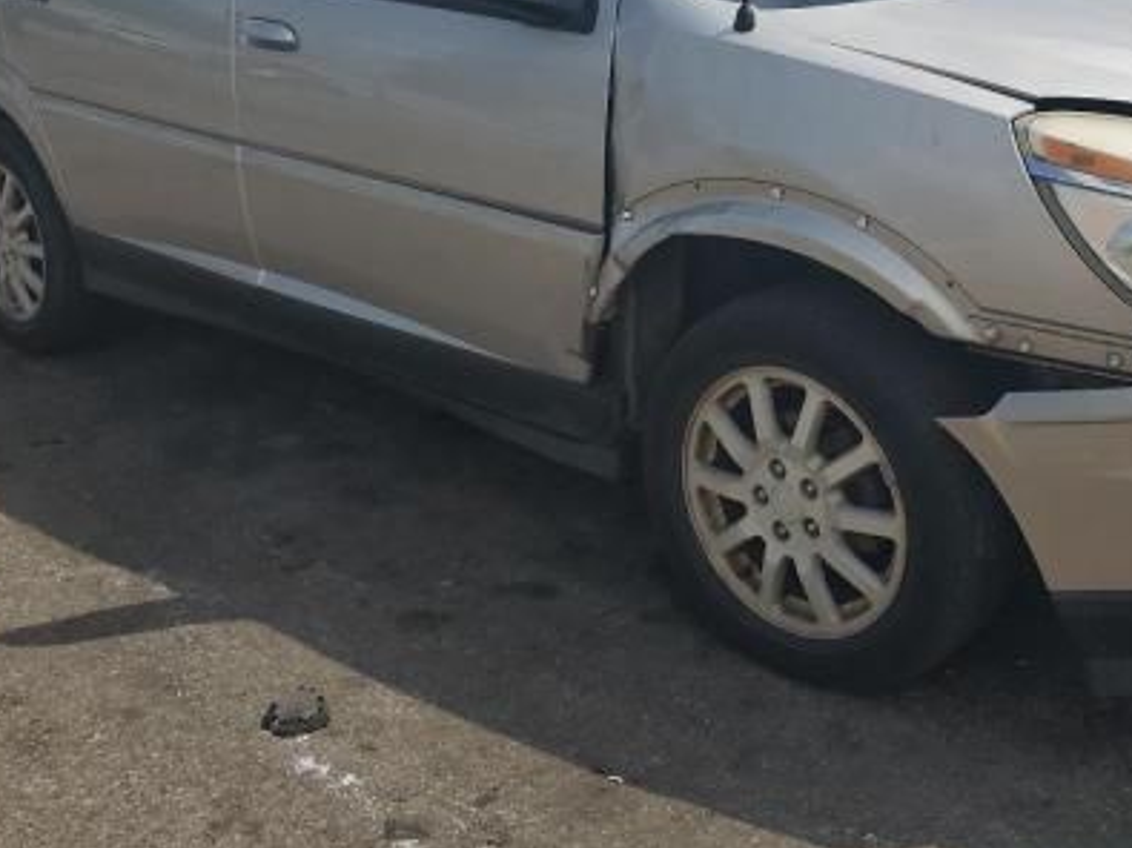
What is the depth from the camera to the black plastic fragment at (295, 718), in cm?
320.5
